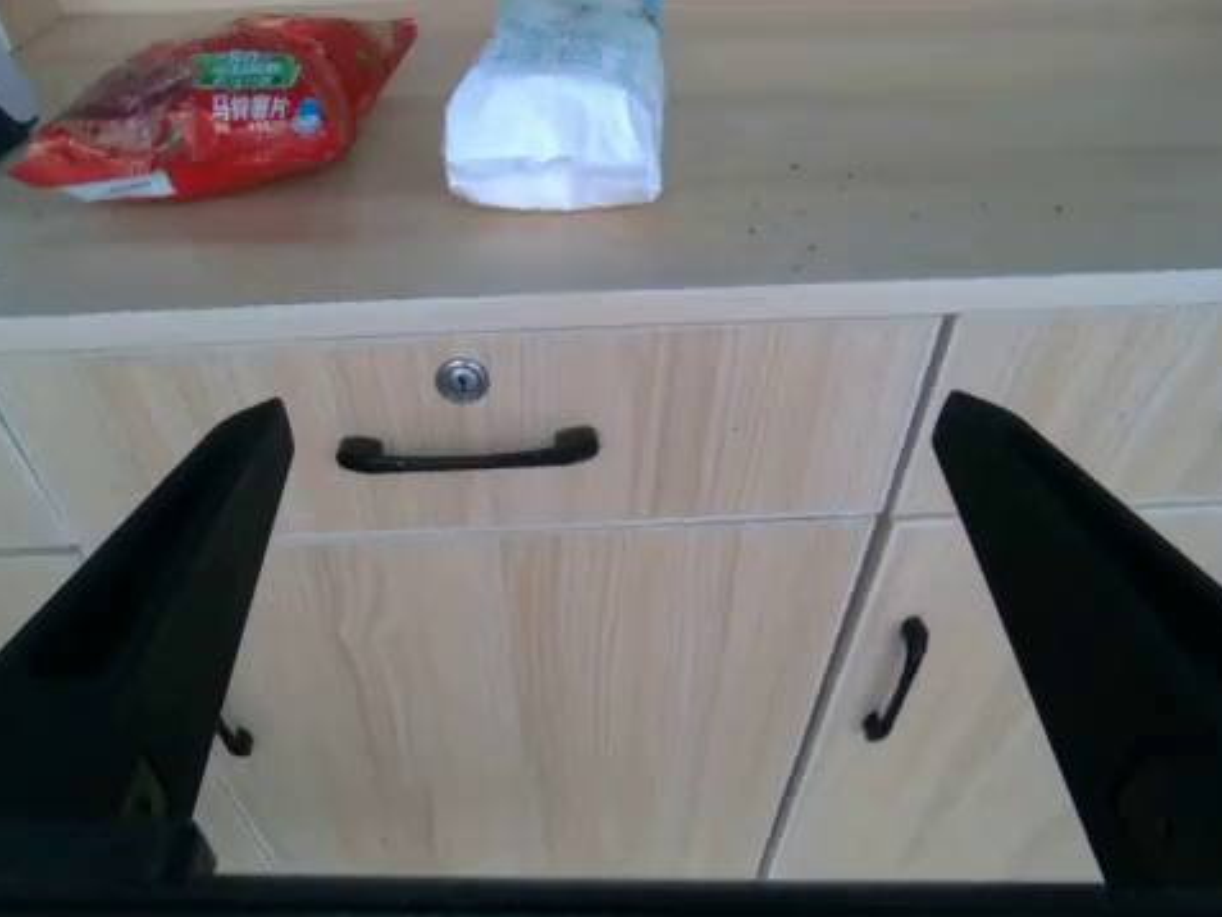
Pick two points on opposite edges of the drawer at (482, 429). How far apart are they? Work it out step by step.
Physical size ~ 41.8 cm
Endpoints: (27, 446), (907, 415)
Size in pixels = sqrt((907 - 27)**2 + (446 - 415)**2) = 881 px
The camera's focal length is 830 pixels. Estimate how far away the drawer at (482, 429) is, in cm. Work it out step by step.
Distance from the camera = focal length * physical size / size in pixels = 830 * 41.8 / 881 = 39.4 cm
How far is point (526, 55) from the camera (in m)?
0.37
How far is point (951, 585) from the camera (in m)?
0.51
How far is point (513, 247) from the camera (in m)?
0.38
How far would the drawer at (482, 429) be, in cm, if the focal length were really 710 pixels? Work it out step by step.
Distance from the camera = focal length * physical size / size in pixels = 710 * 41.8 / 881 = 33.7 cm
